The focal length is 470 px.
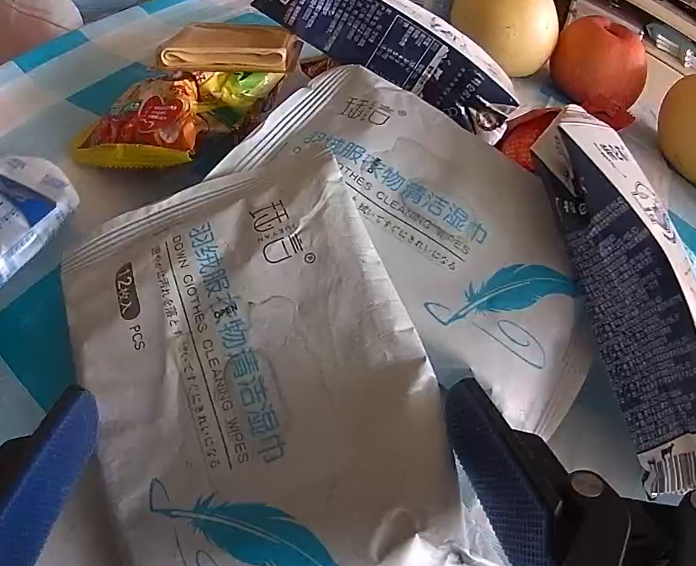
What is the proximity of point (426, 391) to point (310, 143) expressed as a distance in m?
0.090

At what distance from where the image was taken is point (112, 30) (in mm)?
276

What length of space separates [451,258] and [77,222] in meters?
0.145

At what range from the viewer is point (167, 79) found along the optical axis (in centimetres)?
17.0

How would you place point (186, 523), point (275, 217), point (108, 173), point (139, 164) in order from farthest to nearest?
1. point (108, 173)
2. point (139, 164)
3. point (275, 217)
4. point (186, 523)

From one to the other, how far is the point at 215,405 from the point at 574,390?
114 millimetres

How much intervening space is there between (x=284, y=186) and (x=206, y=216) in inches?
0.96

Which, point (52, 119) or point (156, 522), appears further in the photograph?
point (52, 119)

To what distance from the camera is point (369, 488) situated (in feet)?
0.313

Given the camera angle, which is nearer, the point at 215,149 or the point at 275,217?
the point at 275,217

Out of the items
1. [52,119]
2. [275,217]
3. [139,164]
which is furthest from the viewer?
[52,119]

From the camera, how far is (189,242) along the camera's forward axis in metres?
0.126

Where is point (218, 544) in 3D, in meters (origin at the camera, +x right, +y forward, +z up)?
(-0.027, 0.091, -0.060)

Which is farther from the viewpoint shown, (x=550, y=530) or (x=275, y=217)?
(x=275, y=217)

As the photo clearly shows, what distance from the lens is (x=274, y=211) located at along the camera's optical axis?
0.130m

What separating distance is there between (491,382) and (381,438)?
41 mm

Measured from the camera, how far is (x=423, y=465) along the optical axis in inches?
3.83

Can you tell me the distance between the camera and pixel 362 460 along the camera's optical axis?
0.100m

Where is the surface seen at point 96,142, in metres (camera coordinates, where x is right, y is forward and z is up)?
(-0.106, 0.172, 0.061)

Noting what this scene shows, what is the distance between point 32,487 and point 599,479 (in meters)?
0.107

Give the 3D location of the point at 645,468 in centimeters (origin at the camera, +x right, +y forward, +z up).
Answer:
(9.7, 11.9, -5.9)

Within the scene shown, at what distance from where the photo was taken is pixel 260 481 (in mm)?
99

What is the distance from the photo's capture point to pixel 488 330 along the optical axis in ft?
0.429
